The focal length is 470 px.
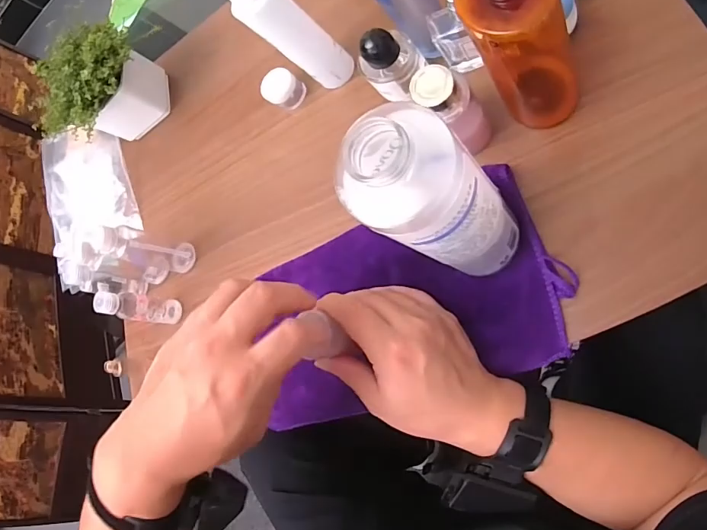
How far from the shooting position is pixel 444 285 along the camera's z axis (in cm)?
37.0

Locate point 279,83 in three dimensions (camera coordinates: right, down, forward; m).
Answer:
(-0.075, -0.191, 0.462)

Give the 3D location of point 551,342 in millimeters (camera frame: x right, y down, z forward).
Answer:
(150, 61, 328)

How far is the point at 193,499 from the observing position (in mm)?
277

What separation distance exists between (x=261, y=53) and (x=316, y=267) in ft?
0.918

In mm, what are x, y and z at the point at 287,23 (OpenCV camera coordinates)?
(-54, -210, 367)

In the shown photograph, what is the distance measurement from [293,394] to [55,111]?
454mm

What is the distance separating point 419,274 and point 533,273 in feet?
0.307

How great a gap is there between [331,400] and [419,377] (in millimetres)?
133

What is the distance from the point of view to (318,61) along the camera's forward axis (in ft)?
1.379

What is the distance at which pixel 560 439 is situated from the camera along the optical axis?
29.3 centimetres

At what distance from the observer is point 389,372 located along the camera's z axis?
12.07 inches

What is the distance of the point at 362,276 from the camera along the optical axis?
408 millimetres

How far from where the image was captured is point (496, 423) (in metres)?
0.298

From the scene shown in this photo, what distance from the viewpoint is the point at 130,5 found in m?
1.936

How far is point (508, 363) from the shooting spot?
338 millimetres

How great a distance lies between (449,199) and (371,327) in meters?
0.127
